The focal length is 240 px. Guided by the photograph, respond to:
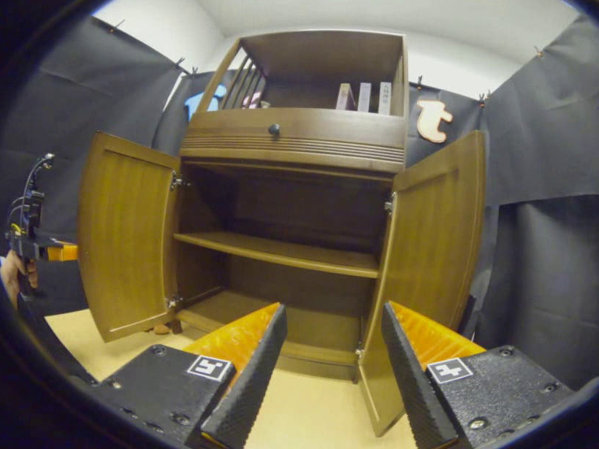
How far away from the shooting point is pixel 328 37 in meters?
0.555

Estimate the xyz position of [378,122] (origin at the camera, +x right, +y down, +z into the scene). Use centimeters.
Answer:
(15.9, -24.5, 43.4)

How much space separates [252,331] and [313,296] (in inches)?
27.89

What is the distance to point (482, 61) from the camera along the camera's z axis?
0.852 metres

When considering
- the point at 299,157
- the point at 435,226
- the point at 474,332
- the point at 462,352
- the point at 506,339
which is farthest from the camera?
the point at 474,332

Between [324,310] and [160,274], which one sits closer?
[160,274]

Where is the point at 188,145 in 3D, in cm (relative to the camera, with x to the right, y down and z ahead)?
(-28.7, -21.5, 51.6)

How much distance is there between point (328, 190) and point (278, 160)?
13.78 inches

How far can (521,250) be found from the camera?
1.866 feet

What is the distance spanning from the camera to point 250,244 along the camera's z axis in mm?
583

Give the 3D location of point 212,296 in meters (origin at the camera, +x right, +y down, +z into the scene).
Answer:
(-0.308, 0.278, 0.746)

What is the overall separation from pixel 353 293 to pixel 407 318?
0.678 m

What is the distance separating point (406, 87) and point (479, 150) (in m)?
0.435

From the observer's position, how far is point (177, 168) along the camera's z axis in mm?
522

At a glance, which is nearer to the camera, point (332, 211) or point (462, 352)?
point (462, 352)

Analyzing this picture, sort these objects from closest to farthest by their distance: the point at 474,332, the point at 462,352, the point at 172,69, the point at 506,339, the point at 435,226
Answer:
the point at 462,352 < the point at 435,226 < the point at 506,339 < the point at 172,69 < the point at 474,332

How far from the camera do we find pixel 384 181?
17.58 inches

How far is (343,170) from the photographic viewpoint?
449 millimetres

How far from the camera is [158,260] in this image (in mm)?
526

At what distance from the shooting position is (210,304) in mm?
668

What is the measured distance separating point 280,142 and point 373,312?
1.475ft

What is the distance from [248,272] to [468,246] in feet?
2.545

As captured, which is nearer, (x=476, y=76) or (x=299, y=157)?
(x=299, y=157)
